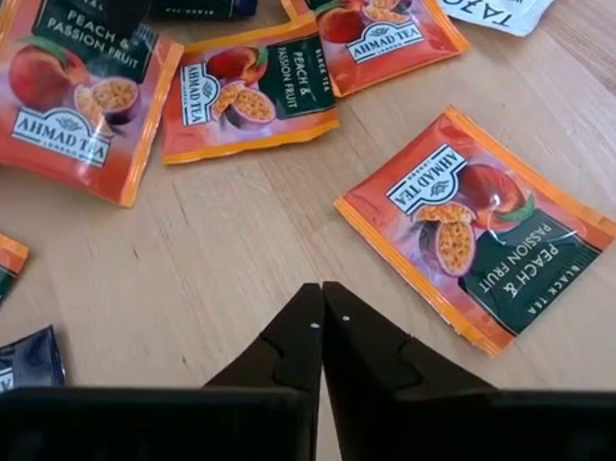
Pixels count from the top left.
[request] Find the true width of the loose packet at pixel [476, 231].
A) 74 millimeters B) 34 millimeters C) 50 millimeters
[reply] A) 74 millimeters
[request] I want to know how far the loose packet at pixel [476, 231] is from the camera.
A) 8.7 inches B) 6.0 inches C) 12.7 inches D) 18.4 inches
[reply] B) 6.0 inches
